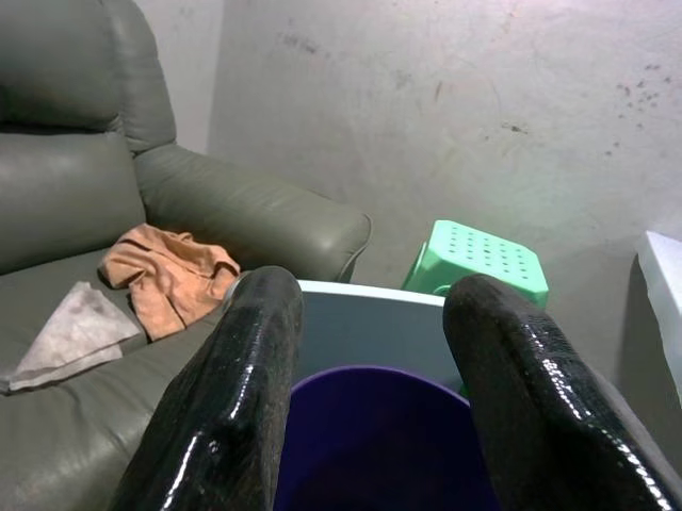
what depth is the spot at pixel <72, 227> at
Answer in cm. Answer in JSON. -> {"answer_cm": 83.6}
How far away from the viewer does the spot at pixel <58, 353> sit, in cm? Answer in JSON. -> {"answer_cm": 61.3}
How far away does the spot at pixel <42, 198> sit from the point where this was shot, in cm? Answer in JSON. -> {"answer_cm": 80.7}
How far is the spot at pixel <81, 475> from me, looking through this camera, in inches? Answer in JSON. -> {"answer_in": 18.6}
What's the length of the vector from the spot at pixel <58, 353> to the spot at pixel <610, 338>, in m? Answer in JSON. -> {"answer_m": 1.144}
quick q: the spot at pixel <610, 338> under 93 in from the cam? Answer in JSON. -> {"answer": true}
